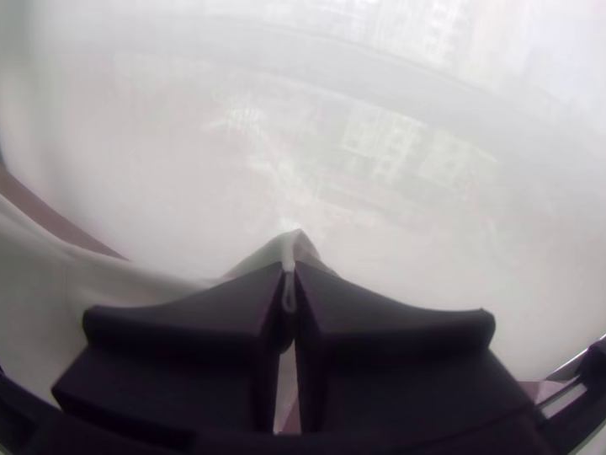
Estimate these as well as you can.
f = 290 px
The real-world distance between the surface at 178,44 and the surface at 285,44 is approximately 14.8 centimeters.
Along the camera's viewing axis, the surface at 320,158 is 32.4 centimeters out.
Of the surface at 178,44 and the surface at 496,38, nearest the camera position is the surface at 496,38.
The range from the camera to the surface at 259,142 is 32.5 centimeters.
The distance from the camera to the surface at 285,44 comes out to 28.3 centimeters.
